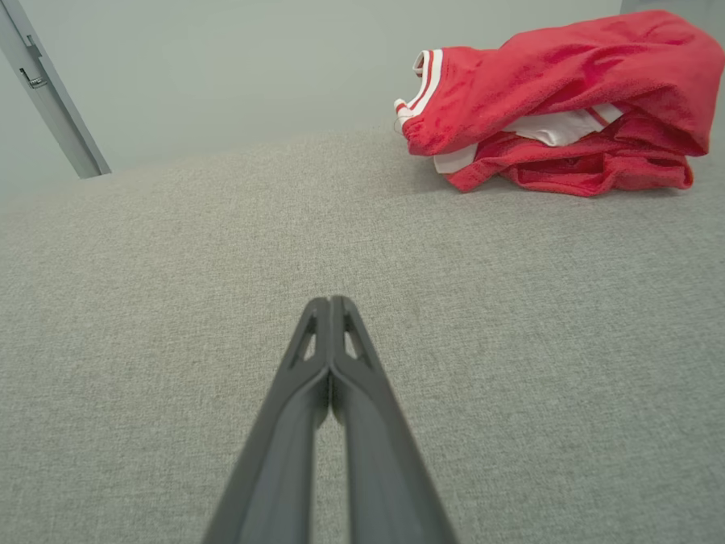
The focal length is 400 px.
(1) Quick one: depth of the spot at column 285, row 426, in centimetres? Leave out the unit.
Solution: 6.5
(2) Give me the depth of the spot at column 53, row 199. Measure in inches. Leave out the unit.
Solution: 14.8
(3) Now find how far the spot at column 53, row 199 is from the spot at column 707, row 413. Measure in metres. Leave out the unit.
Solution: 0.519
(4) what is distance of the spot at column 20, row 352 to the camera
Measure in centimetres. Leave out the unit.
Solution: 21.4
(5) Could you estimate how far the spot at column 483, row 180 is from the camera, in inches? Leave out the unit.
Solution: 11.2
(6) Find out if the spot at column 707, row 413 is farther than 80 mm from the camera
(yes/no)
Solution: yes
